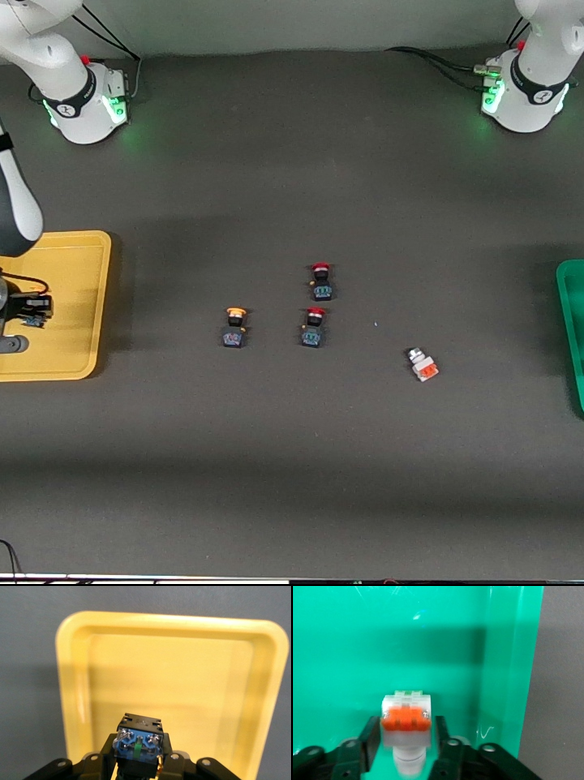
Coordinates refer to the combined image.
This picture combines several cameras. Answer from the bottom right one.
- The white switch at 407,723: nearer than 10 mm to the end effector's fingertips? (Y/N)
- N
